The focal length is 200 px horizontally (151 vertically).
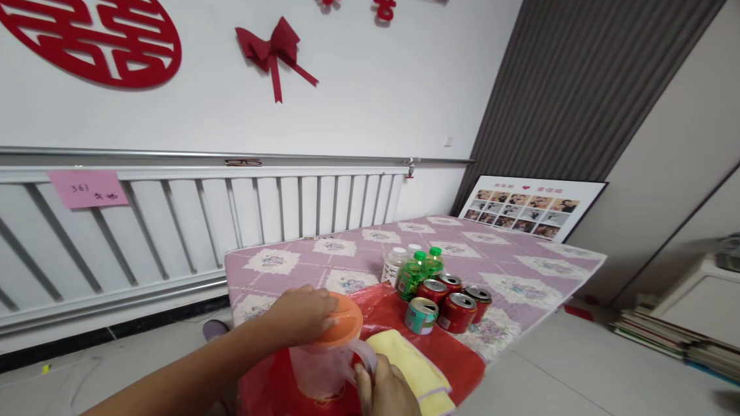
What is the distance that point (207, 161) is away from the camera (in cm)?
65.0

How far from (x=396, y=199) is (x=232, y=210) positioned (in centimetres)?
97.8

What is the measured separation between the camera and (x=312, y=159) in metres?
0.950

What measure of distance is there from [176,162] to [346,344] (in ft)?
2.725

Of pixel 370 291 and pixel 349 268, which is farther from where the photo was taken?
pixel 349 268

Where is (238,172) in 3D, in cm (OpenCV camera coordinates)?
(-50.6, -18.6, 71.6)

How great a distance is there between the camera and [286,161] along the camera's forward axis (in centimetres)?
86.5

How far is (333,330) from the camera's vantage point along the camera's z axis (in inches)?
11.13

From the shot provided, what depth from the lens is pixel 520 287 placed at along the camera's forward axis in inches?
31.22

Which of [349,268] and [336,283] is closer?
[336,283]

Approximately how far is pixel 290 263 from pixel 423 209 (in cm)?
122.7

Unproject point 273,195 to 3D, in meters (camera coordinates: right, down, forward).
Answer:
(-0.439, -0.074, 0.861)

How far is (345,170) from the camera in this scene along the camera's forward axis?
1048 mm

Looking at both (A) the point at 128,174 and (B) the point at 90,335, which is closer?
(A) the point at 128,174

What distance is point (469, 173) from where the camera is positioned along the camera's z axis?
1.852 metres

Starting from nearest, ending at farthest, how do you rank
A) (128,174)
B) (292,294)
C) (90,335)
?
(292,294) < (128,174) < (90,335)

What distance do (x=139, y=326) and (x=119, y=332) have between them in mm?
111

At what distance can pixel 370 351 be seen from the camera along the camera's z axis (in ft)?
0.885

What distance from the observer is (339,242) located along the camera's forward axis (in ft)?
3.281

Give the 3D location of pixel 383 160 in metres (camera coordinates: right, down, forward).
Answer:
(0.059, -0.348, 1.217)

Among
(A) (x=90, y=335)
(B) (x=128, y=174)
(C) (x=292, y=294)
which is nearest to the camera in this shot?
(C) (x=292, y=294)

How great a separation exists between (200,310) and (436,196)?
1845mm

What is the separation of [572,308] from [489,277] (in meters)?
1.064
